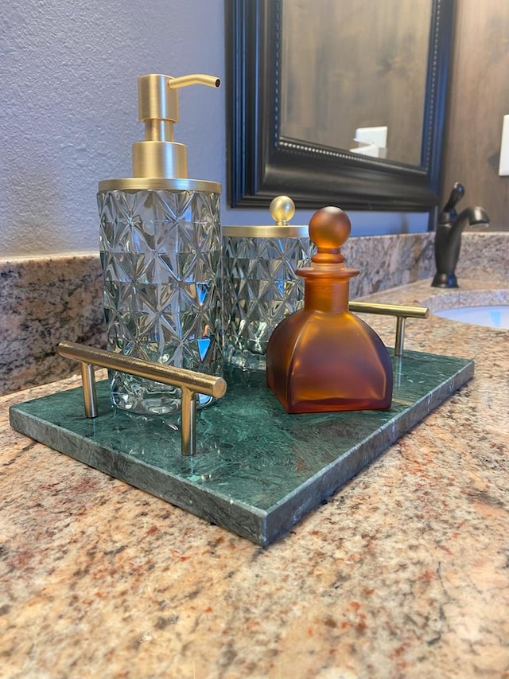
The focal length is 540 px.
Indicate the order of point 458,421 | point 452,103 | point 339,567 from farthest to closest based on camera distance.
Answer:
point 452,103 > point 458,421 > point 339,567

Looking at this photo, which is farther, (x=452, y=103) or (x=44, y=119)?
(x=452, y=103)

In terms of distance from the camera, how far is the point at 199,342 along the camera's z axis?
39 cm

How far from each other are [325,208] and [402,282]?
79cm

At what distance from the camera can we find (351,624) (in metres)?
0.21

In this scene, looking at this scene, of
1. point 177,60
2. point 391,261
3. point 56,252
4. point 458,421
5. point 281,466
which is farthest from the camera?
point 391,261

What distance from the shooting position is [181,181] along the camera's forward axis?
1.16ft

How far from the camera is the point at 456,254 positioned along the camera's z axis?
1093mm

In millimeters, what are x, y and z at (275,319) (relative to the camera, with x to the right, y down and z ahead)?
(19, -18, 482)

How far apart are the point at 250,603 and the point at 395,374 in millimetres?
293

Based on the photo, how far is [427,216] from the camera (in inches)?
50.9

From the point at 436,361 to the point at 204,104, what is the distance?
0.39 meters

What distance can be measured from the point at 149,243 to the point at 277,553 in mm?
216

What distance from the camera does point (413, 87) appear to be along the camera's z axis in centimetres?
118

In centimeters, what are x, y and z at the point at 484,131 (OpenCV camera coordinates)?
(54, -49, 127)

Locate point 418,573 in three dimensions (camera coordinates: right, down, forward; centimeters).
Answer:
(7, 10, 24)

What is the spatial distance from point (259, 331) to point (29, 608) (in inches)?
12.2

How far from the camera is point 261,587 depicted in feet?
0.74

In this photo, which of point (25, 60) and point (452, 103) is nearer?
point (25, 60)

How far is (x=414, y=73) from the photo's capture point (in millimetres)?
1184

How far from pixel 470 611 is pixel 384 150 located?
40.2 inches

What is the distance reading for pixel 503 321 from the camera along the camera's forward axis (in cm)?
108

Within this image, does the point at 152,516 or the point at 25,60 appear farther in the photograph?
the point at 25,60
